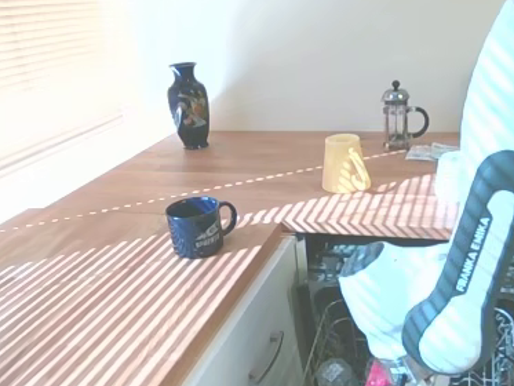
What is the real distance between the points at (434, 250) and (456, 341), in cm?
14.5
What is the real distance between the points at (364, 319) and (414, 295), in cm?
8.5
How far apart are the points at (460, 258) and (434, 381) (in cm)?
27.5
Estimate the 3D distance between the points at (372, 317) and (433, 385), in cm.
15.3
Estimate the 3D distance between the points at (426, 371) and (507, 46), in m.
0.412
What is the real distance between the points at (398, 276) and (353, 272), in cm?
5.6
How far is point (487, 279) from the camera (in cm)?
55.8
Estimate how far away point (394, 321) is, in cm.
68.2
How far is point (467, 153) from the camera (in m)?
0.568
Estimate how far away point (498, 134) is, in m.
0.544
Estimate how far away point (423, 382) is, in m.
0.721
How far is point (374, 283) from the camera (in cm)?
66.9
